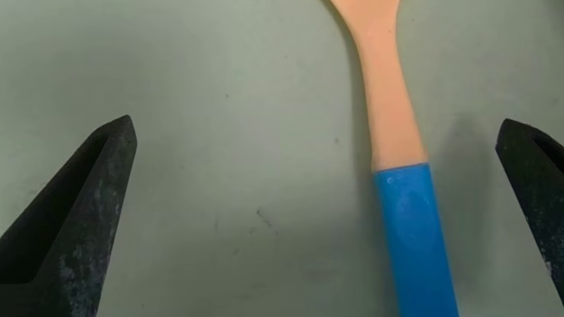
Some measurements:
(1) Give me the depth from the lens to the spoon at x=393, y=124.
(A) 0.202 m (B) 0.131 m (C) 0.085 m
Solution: B
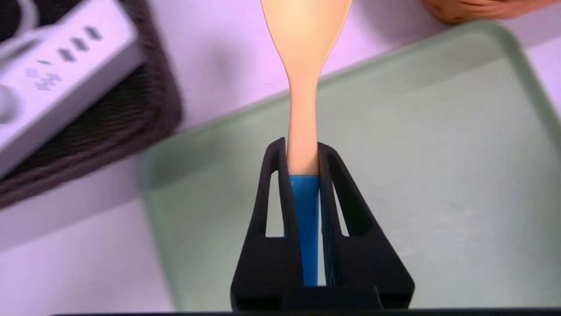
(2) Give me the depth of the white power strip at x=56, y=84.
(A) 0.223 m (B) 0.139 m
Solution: A
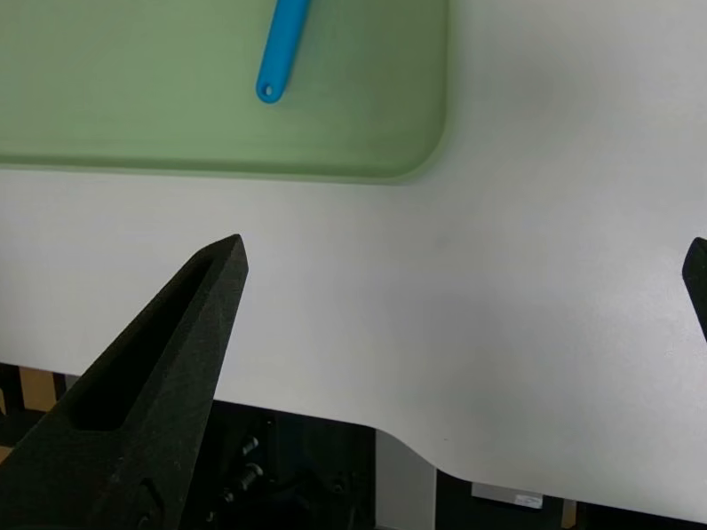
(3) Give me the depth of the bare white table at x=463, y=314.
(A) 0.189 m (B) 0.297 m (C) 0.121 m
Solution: B
